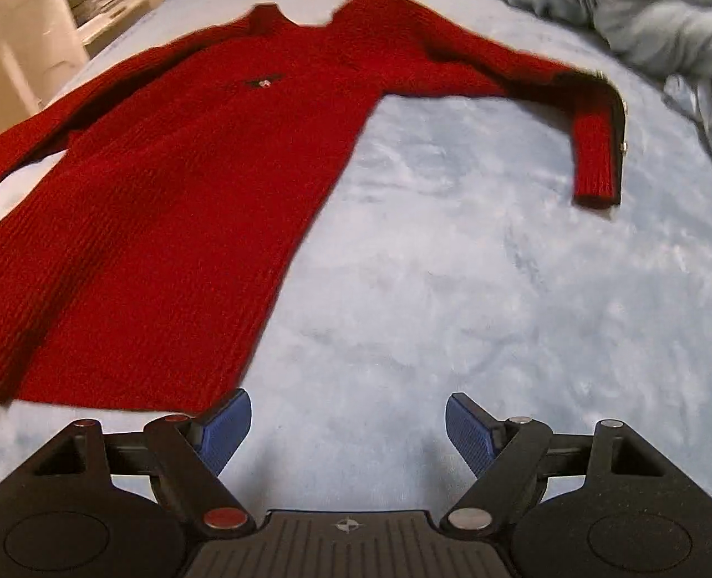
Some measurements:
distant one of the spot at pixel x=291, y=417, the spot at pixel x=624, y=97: The spot at pixel x=624, y=97
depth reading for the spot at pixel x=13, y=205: 36 centimeters
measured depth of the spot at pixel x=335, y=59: 44 centimeters
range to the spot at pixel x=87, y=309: 26 centimeters
